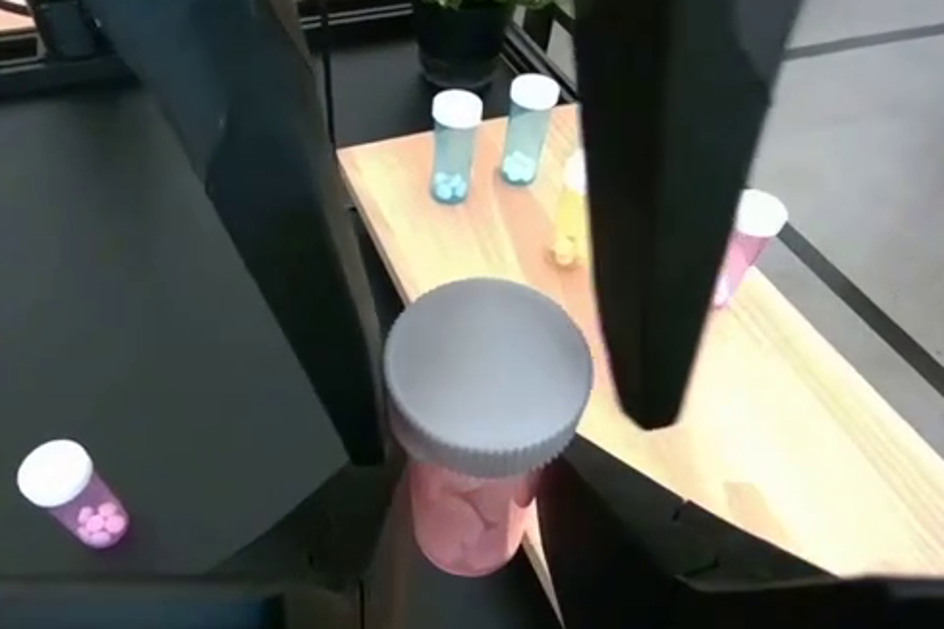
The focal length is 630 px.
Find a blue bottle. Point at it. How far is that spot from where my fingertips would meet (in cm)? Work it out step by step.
Where the fingertips would meet: pixel (468, 444), depth: about 10.9 cm
Blue bottle: pixel (535, 91), depth: about 34.7 cm
Forward = object depth - fingertip depth = 34.7 - 10.9 = 23.8 cm
Right of the fingertips: about 6.1 cm
Down from the fingertips: about -15.6 cm
Straight-line distance = sqrt(forward^2 + right^2 + down^2) = sqrt(23.8^2 + 6.1^2 + (-15.6)^2) = 29.1 cm
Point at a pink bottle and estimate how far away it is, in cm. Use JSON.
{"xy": [64, 487], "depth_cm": 24.6}
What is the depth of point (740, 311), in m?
0.33
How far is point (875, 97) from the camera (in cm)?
211.4
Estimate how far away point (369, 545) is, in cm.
6.3
